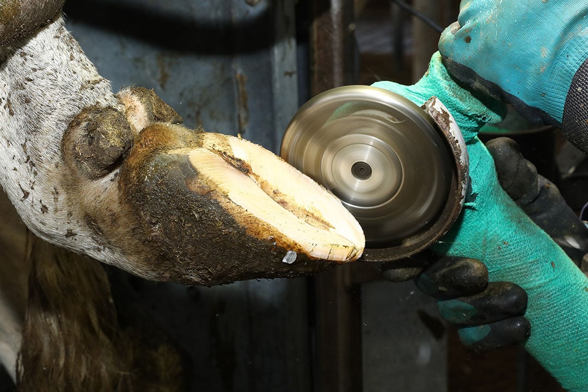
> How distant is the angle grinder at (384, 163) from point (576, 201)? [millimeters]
The distance is about 257 millimeters.
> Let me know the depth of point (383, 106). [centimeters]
Estimated at 55.9 centimeters.
